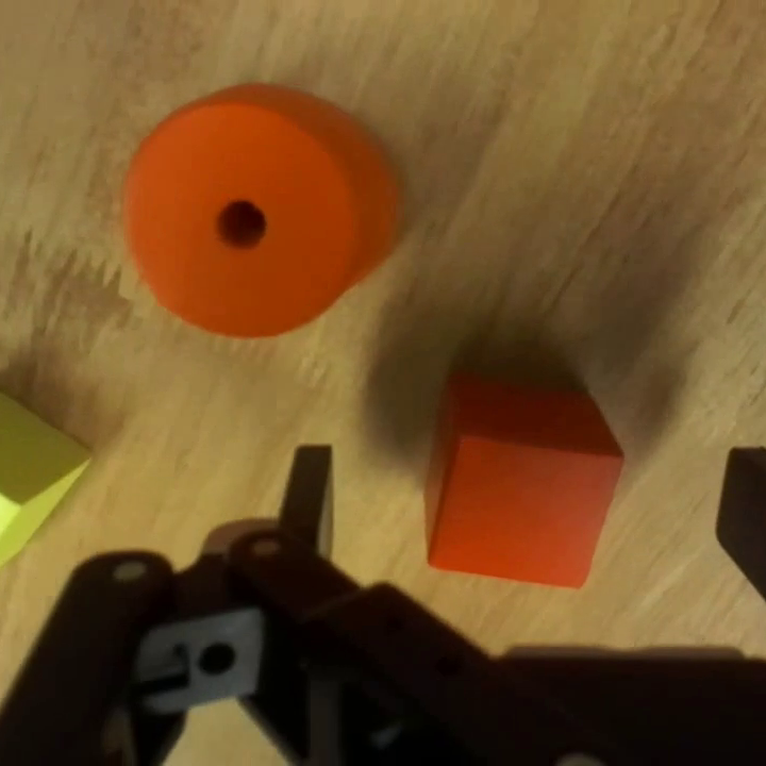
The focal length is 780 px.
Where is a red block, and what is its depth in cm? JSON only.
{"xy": [522, 512], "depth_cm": 14.8}
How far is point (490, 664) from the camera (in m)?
0.09
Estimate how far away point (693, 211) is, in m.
0.16
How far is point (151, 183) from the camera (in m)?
0.12
